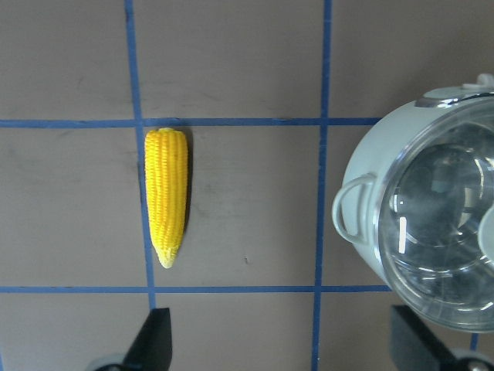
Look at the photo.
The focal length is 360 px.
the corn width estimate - 4.8 cm.
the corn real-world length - 18.5 cm.
